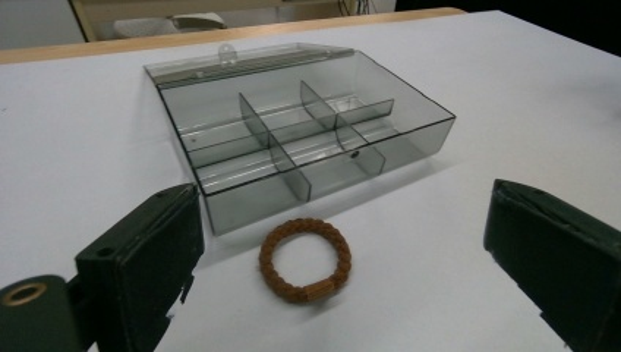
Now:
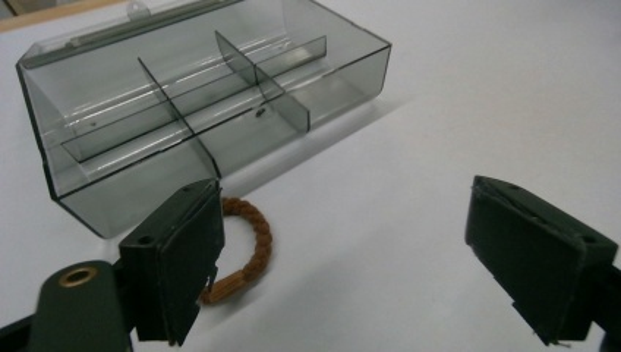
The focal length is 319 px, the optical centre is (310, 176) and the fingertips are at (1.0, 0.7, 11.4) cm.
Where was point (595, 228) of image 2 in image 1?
out of view
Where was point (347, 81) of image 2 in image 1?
[412, 140]
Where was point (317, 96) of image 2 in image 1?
[389, 149]
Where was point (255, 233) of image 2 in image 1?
[337, 251]
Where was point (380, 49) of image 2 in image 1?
[446, 118]
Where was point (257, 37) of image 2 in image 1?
[326, 90]
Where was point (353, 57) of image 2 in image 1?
[422, 122]
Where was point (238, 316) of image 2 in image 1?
[323, 316]
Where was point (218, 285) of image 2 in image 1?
[310, 288]
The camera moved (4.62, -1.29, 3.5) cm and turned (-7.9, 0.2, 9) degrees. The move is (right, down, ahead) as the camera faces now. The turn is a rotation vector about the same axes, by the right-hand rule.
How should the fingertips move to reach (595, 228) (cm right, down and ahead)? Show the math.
Match in image 1: out of view, so can't triangulate
Depth ≈ 15.7 cm
Right of the camera ≈ 14.2 cm
Down from the camera ≈ 2.6 cm
From the fingertips = (right, down, depth) - fingertips = (14.2, 2.6, 15.7) - (1.0, 0.7, 11.4) = (13.2, 1.9, 4.3) cm
Between the fingers? no
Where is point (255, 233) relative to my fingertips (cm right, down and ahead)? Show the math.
Match in image 1: (337, 251)
Lens distortion: small
With the camera's turn undone = (337, 251) rotated by (7.9, -0.2, -9) degrees = (343, 201)
Disparity in x = 343 - 255 = 88 px
Pixels from centre = 343 - 310 = 33 px
Depth = (focal length × move right - pixels from centre × move ahead) / disparity = (319 × 4.62 - 33 × 3.5) / 88 = (1473.78 - 115.5) / 88 = 1358.28 / 88 = 15.4 cm
Right of the camera = (x - centre x) × depth / focal length = (255 - 310) × 15.4 / 319 = -2.7 cm
Down from the camera = (y - centre y) × depth / focal length = (233 - 176) × 15.4 / 319 = 2.8 cm
From the fingertips = (right, down, depth) - fingertips = (-2.7, 2.8, 15.4) - (1.0, 0.7, 11.4) = (-3.7, 2.1, 4.0) cm
Between the fingers? no
